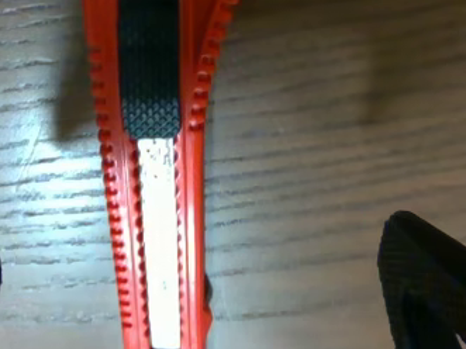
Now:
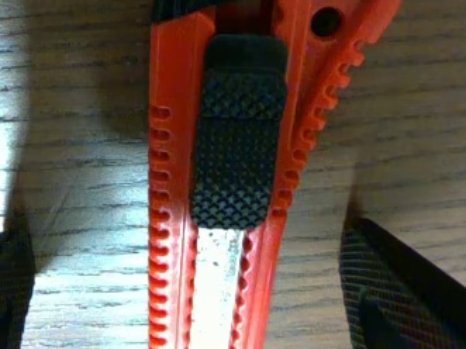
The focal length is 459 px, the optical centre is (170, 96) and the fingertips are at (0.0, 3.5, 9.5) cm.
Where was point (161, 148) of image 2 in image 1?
[98, 79]
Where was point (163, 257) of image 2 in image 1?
[111, 169]
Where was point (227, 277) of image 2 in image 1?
[166, 188]
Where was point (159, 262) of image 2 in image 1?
[110, 175]
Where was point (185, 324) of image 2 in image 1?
[136, 227]
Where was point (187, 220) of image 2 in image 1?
[125, 135]
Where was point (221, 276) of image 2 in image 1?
[162, 188]
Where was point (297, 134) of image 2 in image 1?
[198, 60]
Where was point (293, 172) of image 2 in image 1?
[201, 93]
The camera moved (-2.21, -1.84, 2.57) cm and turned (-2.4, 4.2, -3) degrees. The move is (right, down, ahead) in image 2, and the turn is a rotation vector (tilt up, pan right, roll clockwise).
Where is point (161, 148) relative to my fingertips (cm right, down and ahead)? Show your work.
Same point in image 1: (98, 79)
Lens distortion: small
Without the rotation = (98, 79) rotated by (2.4, -4.2, 3) degrees = (64, 55)
Shift in x = 64 - 161 = -97 px
Pixels from centre = 64 - 170 = -106 px
Depth = (focal length * move right - pixels from centre * move ahead) / shift = (459 * (-2.21) - (-106) * 2.57) / (-97) = (-1014.39 - (-272.42)) / (-97) = -741.97 / (-97) = 7.6 cm
Right of the camera = (x - centre x) * depth / focal length = (161 - 170) * 7.6 / 459 = -0.1 cm
Down from the camera = (y - centre y) * depth / focal length = (148 - 96) * 7.6 / 459 = 0.9 cm
From the fingertips = (right, down, depth) - fingertips = (-0.1, 0.9, 7.6) - (0.0, 3.5, 9.5) = (-0.1, -2.6, -1.9) cm
Between the fingers? no
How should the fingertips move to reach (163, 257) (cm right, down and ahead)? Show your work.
Same point in image 1: (111, 169)
Lens distortion: small
Without the rotation = (111, 169) rotated by (2.4, -4.2, 3) degrees = (74, 146)
Shift in y = 146 - 257 = -111 px
Pixels from centre = 146 - 96 = 50 px
Depth = (focal length * move down - pixels from centre * move ahead) / shift = (459 * (-1.84) - 50 * 2.57) / (-111) = (-844.56 - 128.5) / (-111) = -973.06 / (-111) = 8.8 cm
Right of the camera = (x - centre x) * depth / focal length = (163 - 170) * 8.8 / 459 = -0.1 cm
Down from the camera = (y - centre y) * depth / focal length = (257 - 96) * 8.8 / 459 = 3.1 cm
From the fingertips = (right, down, depth) - fingertips = (-0.1, 3.1, 8.8) - (0.0, 3.5, 9.5) = (-0.1, -0.4, -0.7) cm
Between the fingers? yes
